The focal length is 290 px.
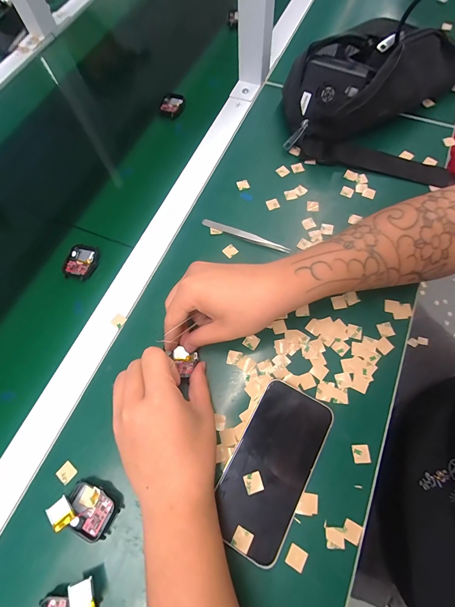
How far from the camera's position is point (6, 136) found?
0.93 m

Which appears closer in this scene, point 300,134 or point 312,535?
point 312,535

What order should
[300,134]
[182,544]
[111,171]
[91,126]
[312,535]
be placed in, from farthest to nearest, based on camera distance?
[111,171] → [91,126] → [300,134] → [312,535] → [182,544]

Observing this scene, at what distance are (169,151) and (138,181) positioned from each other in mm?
154

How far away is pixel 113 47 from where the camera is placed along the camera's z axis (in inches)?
42.68

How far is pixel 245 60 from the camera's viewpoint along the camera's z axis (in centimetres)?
45.7

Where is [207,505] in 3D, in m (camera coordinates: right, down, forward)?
(-0.016, 0.157, 0.224)

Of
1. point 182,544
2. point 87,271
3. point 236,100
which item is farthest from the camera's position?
point 236,100

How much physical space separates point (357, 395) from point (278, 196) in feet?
0.87

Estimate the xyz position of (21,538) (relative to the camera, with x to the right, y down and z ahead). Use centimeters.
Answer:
(-18.6, 21.2, 26.0)

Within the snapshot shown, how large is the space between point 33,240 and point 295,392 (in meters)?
1.20

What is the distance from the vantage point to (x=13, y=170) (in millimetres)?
991

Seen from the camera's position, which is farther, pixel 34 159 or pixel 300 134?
pixel 34 159

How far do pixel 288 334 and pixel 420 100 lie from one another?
41.0cm

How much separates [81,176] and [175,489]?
3.988 ft

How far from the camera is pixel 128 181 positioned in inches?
37.51

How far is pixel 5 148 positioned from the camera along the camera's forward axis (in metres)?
0.95

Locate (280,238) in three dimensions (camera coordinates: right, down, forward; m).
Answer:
(0.068, -0.083, 0.366)

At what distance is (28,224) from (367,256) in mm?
1224

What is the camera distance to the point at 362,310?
0.33m

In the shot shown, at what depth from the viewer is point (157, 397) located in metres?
0.22

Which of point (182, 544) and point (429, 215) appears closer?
point (182, 544)

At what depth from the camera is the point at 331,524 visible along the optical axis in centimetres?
25.9
